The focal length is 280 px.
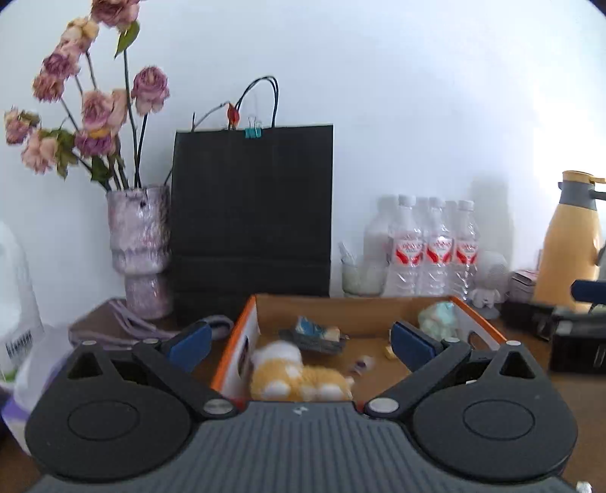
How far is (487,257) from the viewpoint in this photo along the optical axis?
0.462 metres

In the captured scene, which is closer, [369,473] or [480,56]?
[369,473]

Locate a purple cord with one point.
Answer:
(129,326)

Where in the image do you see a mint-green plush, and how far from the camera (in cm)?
(439, 318), 36.7 cm

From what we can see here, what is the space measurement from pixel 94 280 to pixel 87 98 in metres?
0.439

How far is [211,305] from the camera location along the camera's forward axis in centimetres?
42.3

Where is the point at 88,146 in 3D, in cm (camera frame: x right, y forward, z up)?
(-29.5, 28.7, 14.8)

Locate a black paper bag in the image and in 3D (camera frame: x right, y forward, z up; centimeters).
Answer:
(251,212), at (-7.1, 39.5, 5.9)

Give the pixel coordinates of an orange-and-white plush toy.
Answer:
(299,375)

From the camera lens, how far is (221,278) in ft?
1.363

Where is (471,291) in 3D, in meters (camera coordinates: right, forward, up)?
(0.339, 0.490, -0.074)

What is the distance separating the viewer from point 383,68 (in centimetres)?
43.0

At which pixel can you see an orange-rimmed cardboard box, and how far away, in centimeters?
(242, 334), 31.2 centimeters

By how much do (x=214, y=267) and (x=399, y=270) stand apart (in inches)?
12.00

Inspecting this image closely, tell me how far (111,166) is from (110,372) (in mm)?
426

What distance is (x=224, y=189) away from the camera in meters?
0.391

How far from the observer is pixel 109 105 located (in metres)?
0.275

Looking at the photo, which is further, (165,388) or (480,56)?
(480,56)

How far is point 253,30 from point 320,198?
374 mm

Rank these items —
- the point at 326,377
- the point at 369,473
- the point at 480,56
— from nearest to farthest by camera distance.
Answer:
the point at 369,473, the point at 326,377, the point at 480,56

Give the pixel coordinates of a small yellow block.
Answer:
[388,351]

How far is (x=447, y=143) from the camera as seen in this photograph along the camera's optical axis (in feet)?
1.509

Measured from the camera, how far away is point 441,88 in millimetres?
433
